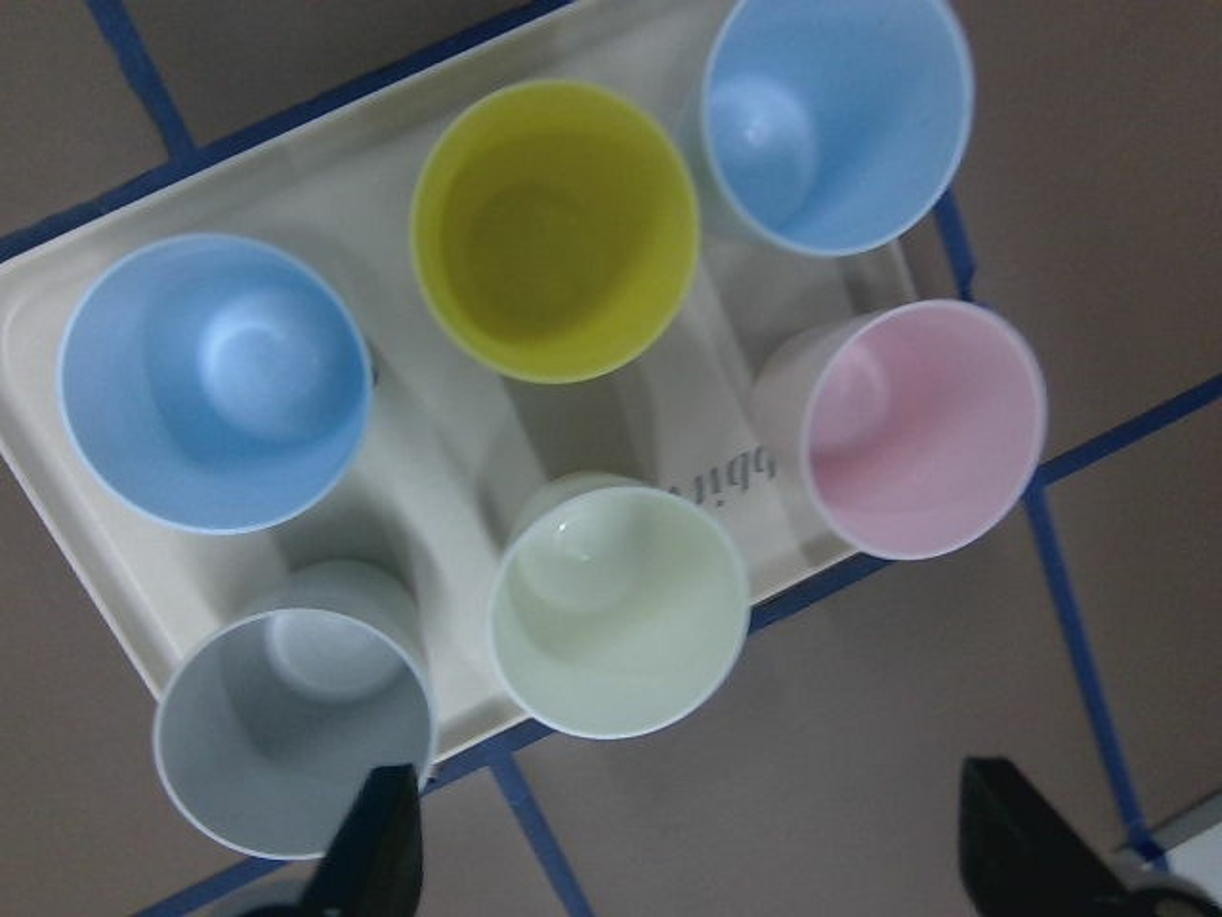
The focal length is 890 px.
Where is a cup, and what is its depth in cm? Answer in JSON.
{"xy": [554, 205], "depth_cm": 28.9}
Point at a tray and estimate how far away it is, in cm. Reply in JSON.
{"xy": [464, 440], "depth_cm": 31.6}
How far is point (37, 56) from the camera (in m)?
0.273
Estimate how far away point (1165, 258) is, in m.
0.355
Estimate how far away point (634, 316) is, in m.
0.251
